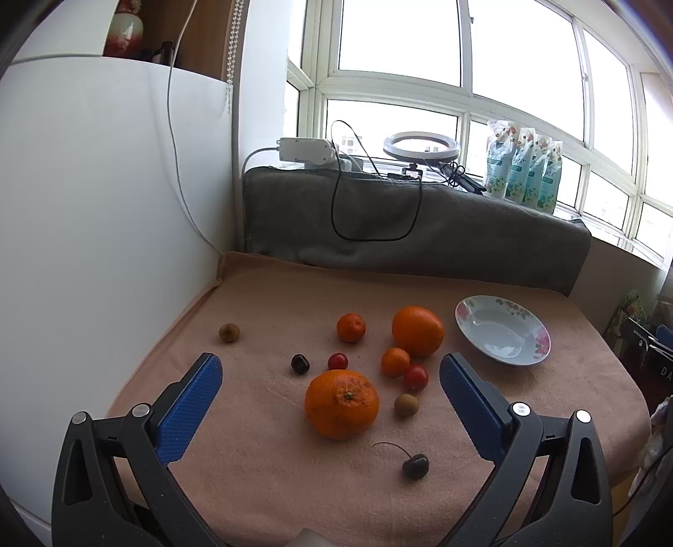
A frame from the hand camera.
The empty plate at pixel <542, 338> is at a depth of 31.2 centimeters.
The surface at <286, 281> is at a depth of 48.7 centimeters.
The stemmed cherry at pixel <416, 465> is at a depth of 17.9 centimeters.
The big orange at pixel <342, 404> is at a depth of 21.4 centimeters.
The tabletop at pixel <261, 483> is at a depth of 17.2 centimeters.
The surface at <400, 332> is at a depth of 32.7 centimeters.
